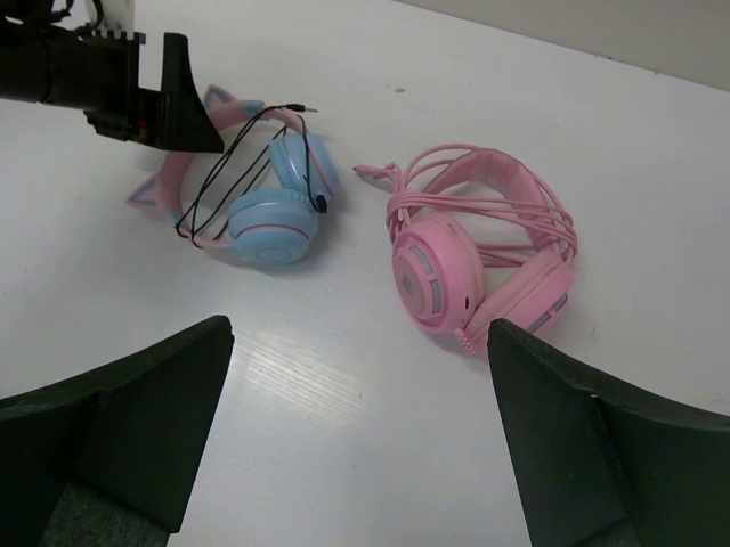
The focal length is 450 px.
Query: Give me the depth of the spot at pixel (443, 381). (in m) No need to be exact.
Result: 0.42 meters
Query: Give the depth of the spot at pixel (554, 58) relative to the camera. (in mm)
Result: 562 millimeters
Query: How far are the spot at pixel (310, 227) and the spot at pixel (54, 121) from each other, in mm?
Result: 388 millimeters
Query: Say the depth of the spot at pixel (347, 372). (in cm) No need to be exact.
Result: 43 centimeters
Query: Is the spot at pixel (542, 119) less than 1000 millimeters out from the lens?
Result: Yes
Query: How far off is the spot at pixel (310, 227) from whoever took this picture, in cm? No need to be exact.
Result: 43 centimeters
